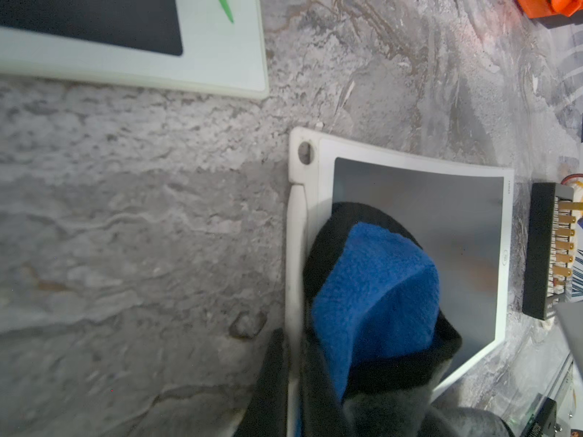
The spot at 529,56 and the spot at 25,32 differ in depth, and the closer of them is the spot at 25,32.
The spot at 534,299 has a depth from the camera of 25.5 cm.
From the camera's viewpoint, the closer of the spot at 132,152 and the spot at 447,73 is the spot at 132,152.
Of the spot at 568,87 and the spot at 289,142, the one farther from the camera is the spot at 568,87.
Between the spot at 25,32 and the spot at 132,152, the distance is 2.7 cm.
